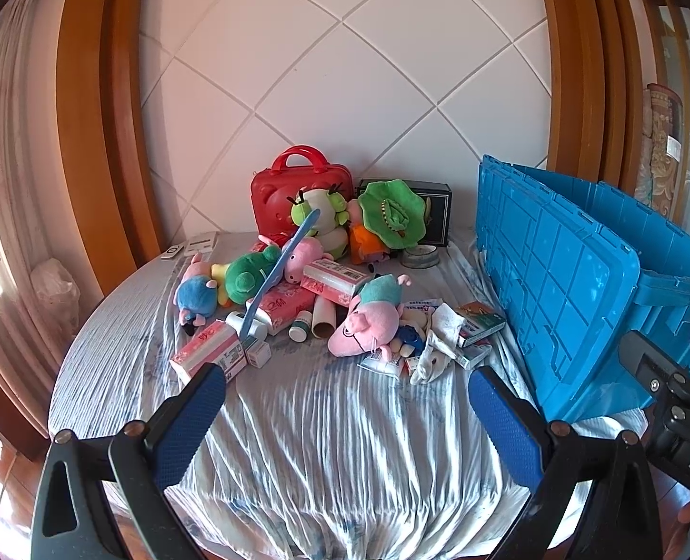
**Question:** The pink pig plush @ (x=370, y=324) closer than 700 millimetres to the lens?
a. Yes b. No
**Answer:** a. Yes

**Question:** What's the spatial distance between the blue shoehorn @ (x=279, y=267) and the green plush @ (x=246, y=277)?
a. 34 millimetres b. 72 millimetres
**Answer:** b. 72 millimetres

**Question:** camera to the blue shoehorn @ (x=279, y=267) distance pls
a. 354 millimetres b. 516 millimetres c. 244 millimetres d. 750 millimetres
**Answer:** b. 516 millimetres

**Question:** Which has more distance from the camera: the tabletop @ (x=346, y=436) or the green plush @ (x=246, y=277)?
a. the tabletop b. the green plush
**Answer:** b. the green plush

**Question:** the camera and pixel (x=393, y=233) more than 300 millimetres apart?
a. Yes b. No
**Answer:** a. Yes

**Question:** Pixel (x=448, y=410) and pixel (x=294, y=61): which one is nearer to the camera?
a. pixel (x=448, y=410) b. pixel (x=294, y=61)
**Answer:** a. pixel (x=448, y=410)

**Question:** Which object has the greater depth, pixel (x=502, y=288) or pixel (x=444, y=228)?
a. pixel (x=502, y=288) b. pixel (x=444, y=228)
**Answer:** b. pixel (x=444, y=228)

